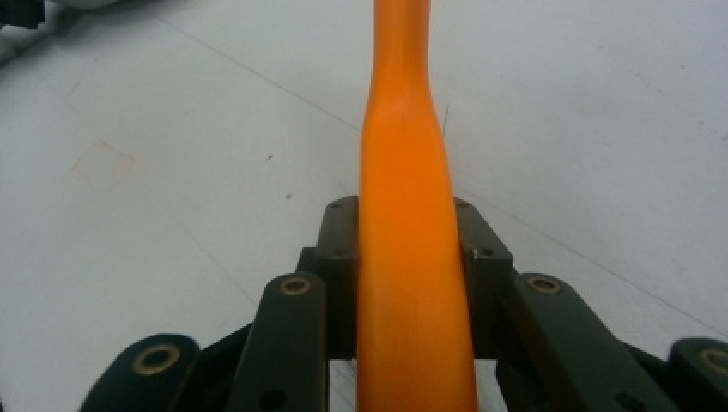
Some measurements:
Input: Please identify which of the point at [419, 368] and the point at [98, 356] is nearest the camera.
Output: That would be the point at [419, 368].
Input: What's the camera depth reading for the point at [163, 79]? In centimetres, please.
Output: 24.7cm or so.
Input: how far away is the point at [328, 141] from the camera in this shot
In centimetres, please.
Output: Maybe 18.8cm.
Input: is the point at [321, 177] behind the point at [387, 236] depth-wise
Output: yep
